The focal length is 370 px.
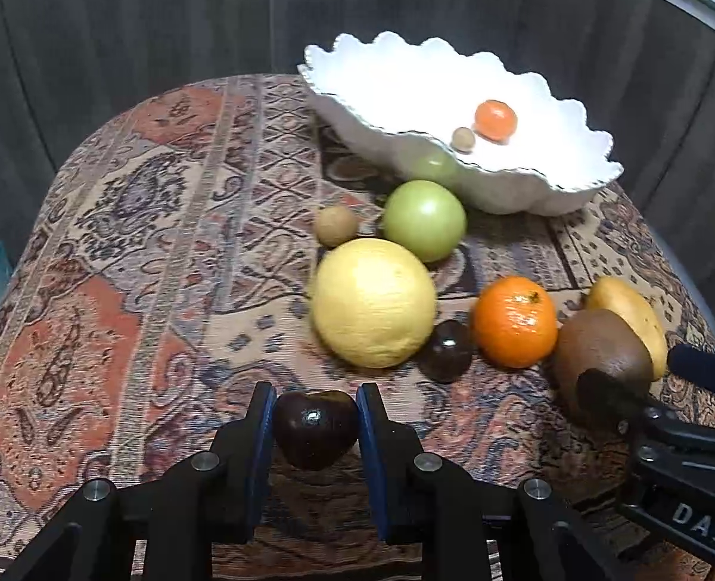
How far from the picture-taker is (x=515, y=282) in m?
0.174

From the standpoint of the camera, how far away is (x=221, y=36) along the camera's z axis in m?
0.407

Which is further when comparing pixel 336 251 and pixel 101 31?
pixel 101 31

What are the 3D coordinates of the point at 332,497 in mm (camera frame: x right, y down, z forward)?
(-8, 84, 131)

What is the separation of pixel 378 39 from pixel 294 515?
0.422 m

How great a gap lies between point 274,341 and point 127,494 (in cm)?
11.0

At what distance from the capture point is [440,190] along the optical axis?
0.200 m

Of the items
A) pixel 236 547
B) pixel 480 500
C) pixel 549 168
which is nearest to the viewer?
pixel 480 500

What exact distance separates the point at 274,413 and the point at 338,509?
0.059 metres

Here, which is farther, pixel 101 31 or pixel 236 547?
pixel 101 31

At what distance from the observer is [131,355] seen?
0.504ft

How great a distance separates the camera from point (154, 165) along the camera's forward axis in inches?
9.77

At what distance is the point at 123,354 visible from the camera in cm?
15.3

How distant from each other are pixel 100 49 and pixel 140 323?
18.54 inches

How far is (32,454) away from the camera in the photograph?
0.109 m

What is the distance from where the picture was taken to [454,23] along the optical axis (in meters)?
0.493

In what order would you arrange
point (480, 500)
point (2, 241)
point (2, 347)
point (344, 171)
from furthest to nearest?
point (2, 241), point (344, 171), point (2, 347), point (480, 500)

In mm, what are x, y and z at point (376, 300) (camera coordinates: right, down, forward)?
(7, 4, 141)

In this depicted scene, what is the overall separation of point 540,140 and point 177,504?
0.403m

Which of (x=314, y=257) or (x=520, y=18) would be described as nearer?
(x=314, y=257)

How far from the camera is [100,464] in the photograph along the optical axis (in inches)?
4.66

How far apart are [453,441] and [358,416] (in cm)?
6.9

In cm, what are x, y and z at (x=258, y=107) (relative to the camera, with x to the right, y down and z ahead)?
(-9.4, -18.4, 32.4)
